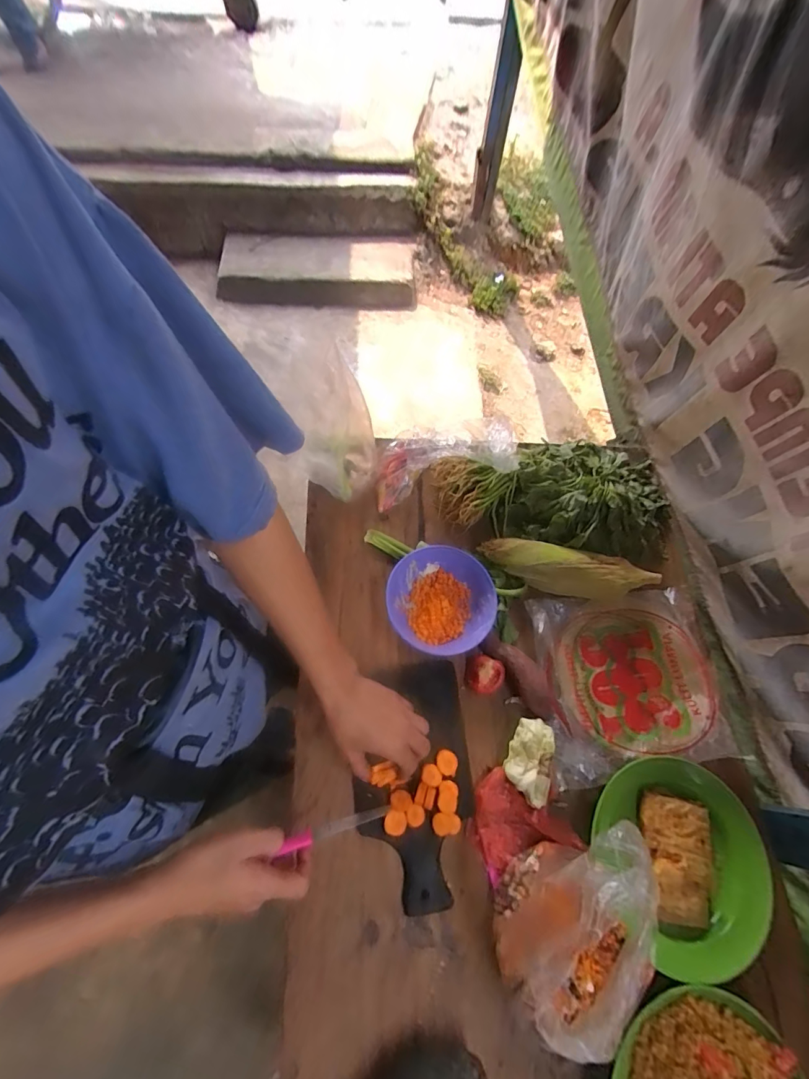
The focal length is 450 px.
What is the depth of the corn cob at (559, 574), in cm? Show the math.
Edges: (478, 548), (660, 585)
True span ≈ 26.9 cm
Span in the image = sqrt((660 - 478)^2 + (585 - 548)^2) = 186 px
Distance = focal length * true span / span in the image = 450 * 26.9 / 186 = 65.1 cm
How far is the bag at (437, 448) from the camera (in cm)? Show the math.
Edges: (376, 481), (514, 433)
True span ≈ 22.0 cm
Span in the image = sqrt((514 - 376)^2 + (481 - 433)^2) = 146 px
Distance = focal length * true span / span in the image = 450 * 22.0 / 146 = 67.8 cm
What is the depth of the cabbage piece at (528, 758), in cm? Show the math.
Edges: (542, 720), (533, 807)
True span ≈ 10.7 cm
Span in the image = sqrt((542 - 533)^2 + (807 - 720)^2) = 87 px
Distance = focal length * true span / span in the image = 450 * 10.7 / 87 = 55.3 cm
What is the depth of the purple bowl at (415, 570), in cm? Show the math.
Edges: (441, 545), (441, 658)
True span ≈ 15.6 cm
Span in the image = 658 - 545 = 113 px
Distance = focal length * true span / span in the image = 450 * 15.6 / 113 = 62.1 cm
